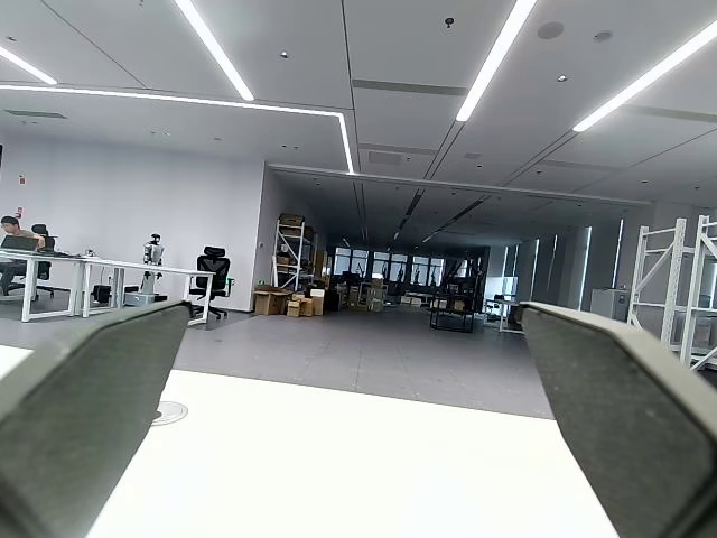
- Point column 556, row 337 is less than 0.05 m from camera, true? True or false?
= false
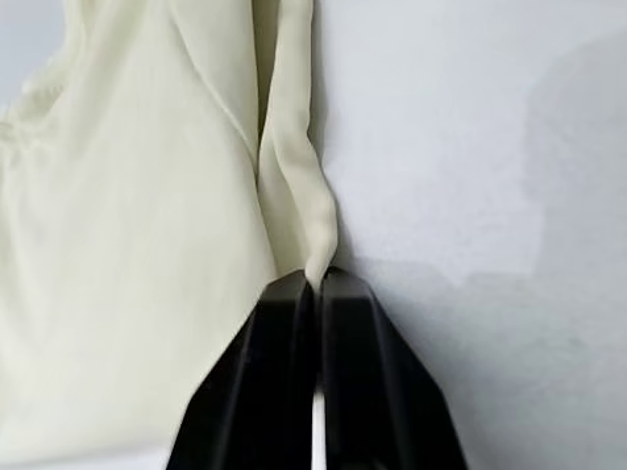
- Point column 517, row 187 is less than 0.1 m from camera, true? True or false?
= true
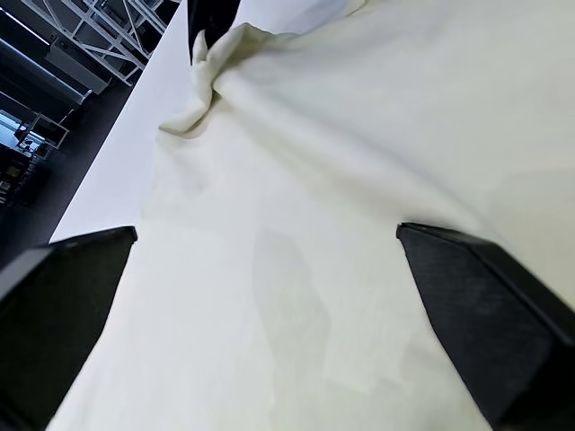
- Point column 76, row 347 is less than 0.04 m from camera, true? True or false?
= false
